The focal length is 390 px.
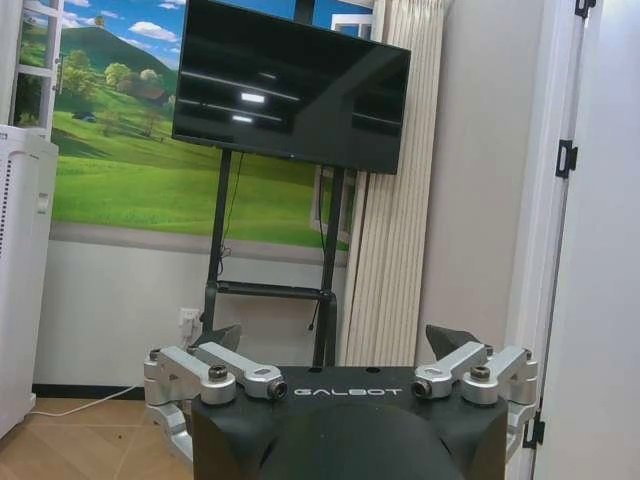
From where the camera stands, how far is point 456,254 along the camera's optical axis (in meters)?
1.68

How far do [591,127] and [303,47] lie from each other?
1091mm

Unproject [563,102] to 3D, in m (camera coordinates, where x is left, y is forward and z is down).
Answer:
(-0.829, 1.290, -0.467)

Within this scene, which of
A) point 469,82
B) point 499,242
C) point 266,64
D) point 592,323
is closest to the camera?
point 592,323

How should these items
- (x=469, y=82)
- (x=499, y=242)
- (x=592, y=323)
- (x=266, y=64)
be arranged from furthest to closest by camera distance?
(x=469, y=82)
(x=266, y=64)
(x=499, y=242)
(x=592, y=323)

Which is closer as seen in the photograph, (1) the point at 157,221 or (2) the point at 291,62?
(2) the point at 291,62

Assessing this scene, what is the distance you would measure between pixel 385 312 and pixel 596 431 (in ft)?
2.88

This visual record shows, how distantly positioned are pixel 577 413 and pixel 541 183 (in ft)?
2.49

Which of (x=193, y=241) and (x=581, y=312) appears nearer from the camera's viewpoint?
(x=581, y=312)

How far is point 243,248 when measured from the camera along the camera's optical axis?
1844mm

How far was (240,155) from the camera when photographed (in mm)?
1818

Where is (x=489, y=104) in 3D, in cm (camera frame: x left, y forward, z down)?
(-70.6, 156.8, -55.7)

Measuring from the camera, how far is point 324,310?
5.989 ft

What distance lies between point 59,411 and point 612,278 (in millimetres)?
2074

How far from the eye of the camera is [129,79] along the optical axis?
5.604 ft

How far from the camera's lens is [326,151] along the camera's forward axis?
1.66m

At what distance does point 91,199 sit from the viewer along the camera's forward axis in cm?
169.5

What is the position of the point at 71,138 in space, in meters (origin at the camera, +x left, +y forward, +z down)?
(1.041, 1.669, -0.447)

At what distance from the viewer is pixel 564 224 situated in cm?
129.7

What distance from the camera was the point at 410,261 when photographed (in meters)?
1.87

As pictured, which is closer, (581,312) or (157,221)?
(581,312)

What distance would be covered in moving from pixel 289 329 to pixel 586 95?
1.50 m

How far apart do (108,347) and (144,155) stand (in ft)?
2.86
